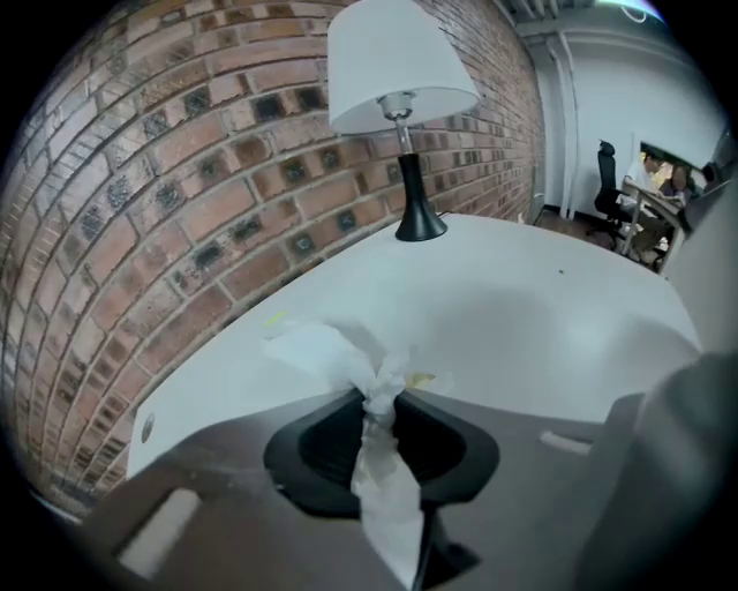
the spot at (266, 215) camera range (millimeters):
241
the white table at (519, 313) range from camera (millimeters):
129
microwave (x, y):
not visible
